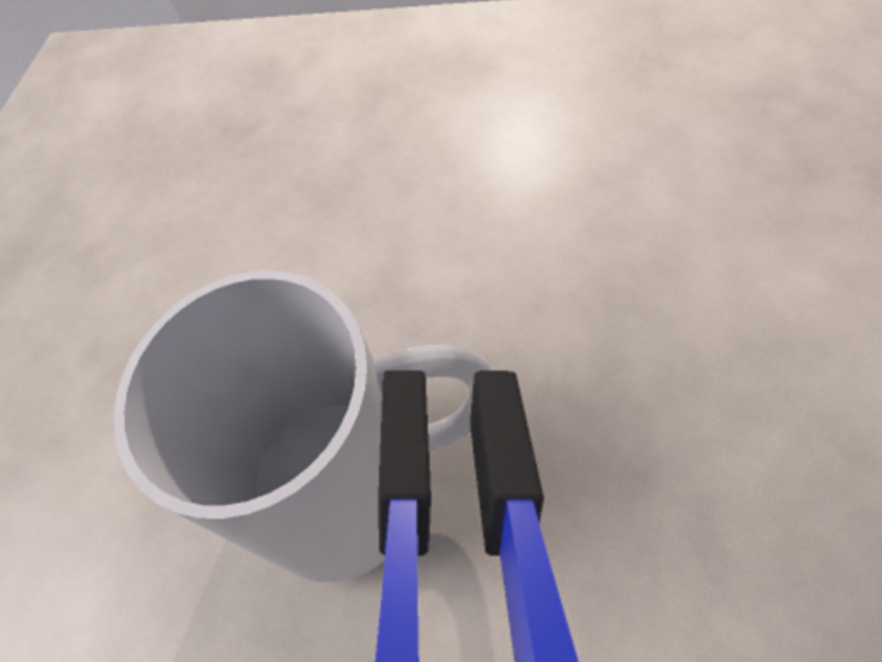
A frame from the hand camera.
Input: L/R offset to the mug from the tips? Answer in mm.
Output: Taken left-right from the claw, the mug is located 65 millimetres to the left.
Input: Which way and how far, horizontally and vertically, to line the fingers up with the spot at [869, 509]? Answer in mm.
Output: Centering the claw on the spot at [869, 509] means moving it 161 millimetres to the right and 110 millimetres down.
Input: Is the spot at [464, 260] less than 300 millimetres from where the fingers end?
Output: Yes
Input: Is the spot at [87, 116] positioned to the left or right of the gripper in this frame?
Output: The lateral correction needed for the spot at [87, 116] is to the left.
Input: Wrist camera view: which way, up or down, to aim the gripper at the mug?
Output: To face the mug head-on, the arm should shift in its camera frame down.
Input: How far in front of the tool tip does the spot at [869, 509] sit along the gripper's pointing direction, ignoring sideways offset? Answer in mm.
Output: For the fingertips to be even with the spot at [869, 509], the arm must advance 56 millimetres.
